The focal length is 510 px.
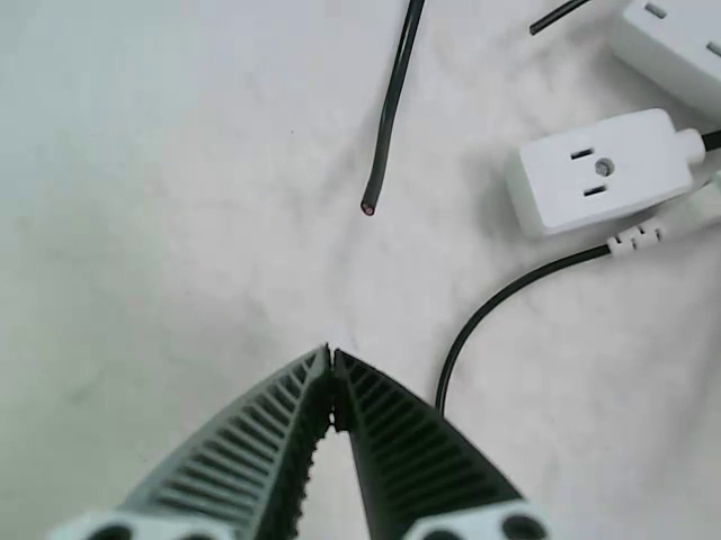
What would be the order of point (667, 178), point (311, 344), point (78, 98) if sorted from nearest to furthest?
point (667, 178) → point (311, 344) → point (78, 98)

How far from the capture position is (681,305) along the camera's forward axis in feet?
0.54

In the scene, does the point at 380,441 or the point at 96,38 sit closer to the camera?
the point at 380,441

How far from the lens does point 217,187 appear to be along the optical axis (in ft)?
0.63

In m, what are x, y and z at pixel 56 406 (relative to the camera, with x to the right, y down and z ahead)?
(-0.115, 0.052, 0.193)

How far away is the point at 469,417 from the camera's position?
0.555ft

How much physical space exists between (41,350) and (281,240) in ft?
0.34

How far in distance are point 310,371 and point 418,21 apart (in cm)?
13.6

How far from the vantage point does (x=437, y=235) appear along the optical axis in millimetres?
177

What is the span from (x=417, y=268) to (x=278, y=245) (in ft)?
0.17

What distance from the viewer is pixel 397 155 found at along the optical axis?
0.18 metres

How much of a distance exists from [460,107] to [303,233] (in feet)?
0.23

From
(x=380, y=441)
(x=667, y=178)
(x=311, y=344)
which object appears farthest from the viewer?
(x=311, y=344)

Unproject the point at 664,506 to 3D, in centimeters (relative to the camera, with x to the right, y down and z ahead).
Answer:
(9.4, 7.4, 15.7)

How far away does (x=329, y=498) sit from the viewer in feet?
0.57

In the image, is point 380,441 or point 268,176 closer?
point 380,441

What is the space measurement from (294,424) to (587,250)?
11.5 centimetres

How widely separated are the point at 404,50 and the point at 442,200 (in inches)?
2.22

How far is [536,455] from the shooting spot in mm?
165

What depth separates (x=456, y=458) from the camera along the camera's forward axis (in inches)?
3.53

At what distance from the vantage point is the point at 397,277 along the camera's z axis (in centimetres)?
17.8

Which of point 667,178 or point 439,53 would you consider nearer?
point 667,178

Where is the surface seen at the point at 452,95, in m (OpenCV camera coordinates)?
(0.032, -0.062, 0.182)
